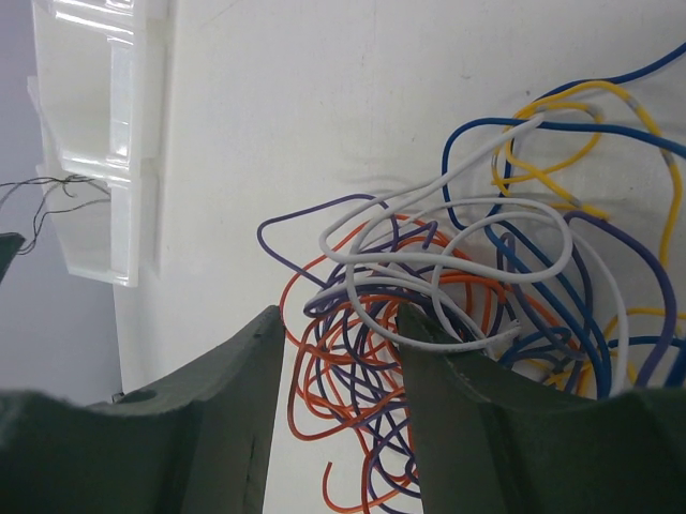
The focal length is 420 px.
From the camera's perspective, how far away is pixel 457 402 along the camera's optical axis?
0.07 meters

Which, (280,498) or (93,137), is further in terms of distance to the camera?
(93,137)

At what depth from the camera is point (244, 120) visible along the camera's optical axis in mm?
270

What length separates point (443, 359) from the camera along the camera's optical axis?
9.5 centimetres

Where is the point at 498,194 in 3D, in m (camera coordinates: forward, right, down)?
(0.141, 0.053, -0.023)

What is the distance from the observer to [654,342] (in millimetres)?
111

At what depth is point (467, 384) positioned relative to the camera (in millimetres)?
79

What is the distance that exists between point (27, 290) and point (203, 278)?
48.2cm

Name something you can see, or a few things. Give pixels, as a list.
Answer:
- cables (450, 321)

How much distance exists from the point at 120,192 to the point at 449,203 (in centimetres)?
34.0

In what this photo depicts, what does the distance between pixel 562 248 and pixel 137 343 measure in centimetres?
54.9

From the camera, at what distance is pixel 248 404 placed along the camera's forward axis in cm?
9.3

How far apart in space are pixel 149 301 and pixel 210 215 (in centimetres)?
21.4

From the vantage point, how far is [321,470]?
9.97 inches

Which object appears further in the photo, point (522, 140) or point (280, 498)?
point (280, 498)

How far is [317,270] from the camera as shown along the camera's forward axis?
226 mm

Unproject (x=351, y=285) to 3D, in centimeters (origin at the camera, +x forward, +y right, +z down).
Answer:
(13.5, 0.3, 0.7)

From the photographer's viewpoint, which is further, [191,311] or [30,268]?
[30,268]
